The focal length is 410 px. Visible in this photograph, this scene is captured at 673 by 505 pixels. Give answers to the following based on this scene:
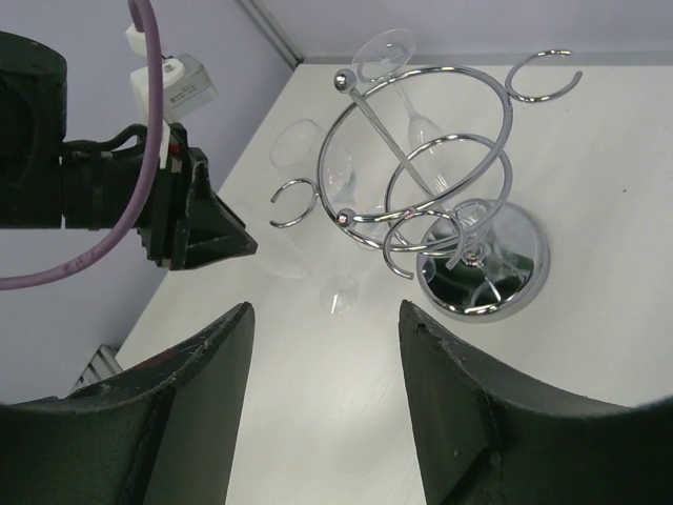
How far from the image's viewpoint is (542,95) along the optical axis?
528 millimetres

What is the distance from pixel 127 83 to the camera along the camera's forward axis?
2.334 ft

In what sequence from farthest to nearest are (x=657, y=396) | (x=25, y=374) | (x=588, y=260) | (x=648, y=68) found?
1. (x=25, y=374)
2. (x=648, y=68)
3. (x=588, y=260)
4. (x=657, y=396)

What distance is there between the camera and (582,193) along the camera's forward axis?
44.6 cm

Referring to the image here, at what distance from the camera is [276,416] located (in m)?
0.53

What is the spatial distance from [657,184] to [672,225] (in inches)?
1.90

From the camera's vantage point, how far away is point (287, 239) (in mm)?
664

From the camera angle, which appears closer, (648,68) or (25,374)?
(648,68)

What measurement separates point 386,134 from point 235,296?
0.46 m

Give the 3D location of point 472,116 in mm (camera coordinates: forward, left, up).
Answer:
(572, -190, 195)

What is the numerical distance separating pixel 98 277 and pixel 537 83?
80.2 cm

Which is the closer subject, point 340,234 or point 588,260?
point 588,260

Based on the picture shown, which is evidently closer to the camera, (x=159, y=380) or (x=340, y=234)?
(x=159, y=380)

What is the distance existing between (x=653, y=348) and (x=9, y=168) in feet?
1.66

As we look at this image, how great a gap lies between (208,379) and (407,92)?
0.66 metres

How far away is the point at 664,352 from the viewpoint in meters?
0.35

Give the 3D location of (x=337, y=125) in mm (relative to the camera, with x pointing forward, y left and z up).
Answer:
(340, -1, 108)

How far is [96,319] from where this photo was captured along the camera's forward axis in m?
0.80

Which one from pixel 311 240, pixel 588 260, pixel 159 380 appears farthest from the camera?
pixel 311 240

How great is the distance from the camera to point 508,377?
83 mm

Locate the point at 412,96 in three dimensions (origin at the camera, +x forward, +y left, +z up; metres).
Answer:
(0.650, -0.121, 0.253)

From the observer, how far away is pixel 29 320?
0.72 m
